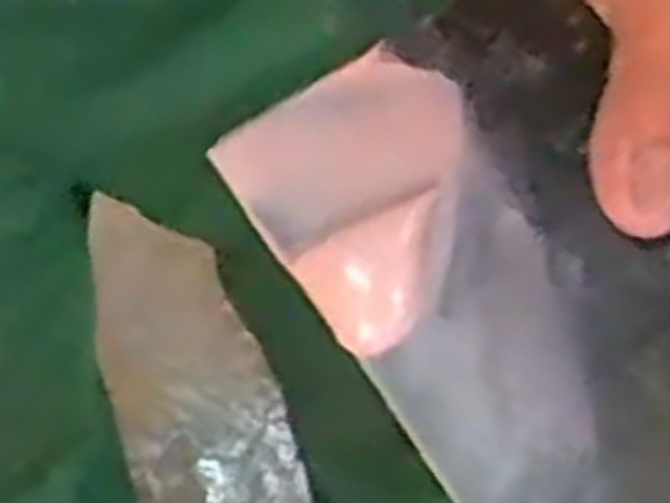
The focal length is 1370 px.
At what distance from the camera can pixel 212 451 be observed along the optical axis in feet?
4.115

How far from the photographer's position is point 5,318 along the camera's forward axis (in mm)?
628

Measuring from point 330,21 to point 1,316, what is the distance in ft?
0.723

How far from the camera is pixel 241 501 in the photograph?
1.217m

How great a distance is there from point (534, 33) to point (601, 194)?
0.151 feet

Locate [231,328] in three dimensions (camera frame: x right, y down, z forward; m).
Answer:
(-0.097, 0.072, 1.292)

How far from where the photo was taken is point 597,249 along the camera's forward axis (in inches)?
11.08

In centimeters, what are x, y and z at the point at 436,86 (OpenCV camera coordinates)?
(2.3, -3.6, 30.2)

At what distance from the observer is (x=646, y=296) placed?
0.904 feet

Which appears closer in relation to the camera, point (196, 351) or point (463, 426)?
point (463, 426)

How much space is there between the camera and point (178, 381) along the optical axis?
129.0 centimetres

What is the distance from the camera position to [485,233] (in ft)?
0.931

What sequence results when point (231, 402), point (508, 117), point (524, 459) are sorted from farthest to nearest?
point (231, 402), point (508, 117), point (524, 459)

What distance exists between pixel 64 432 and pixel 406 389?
1.584ft

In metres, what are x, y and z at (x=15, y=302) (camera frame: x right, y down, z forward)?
(-0.145, 0.023, 0.635)

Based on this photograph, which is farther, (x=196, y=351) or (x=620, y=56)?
(x=196, y=351)

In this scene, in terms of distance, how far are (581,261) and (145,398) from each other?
1034 millimetres

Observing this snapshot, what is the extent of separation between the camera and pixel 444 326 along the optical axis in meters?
0.277

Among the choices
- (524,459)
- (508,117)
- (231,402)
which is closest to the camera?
(524,459)

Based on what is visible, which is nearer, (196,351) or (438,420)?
(438,420)

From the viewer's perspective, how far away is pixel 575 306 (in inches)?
10.86

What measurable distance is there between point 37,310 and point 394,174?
1.286 ft

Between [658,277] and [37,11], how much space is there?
11.08 inches
